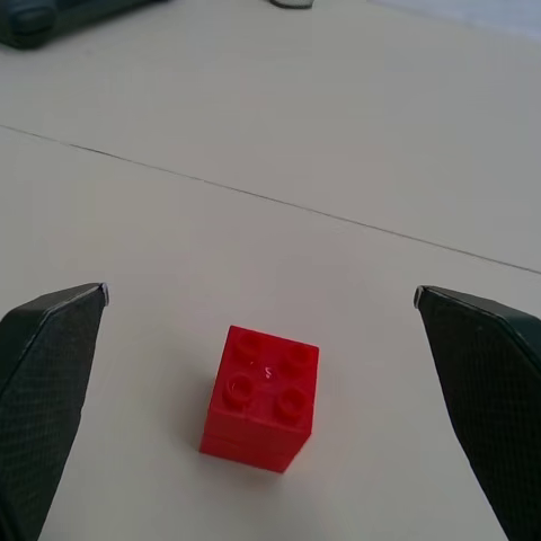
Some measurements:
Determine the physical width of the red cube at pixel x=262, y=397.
0.030 meters
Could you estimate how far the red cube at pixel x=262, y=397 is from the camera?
0.131 meters
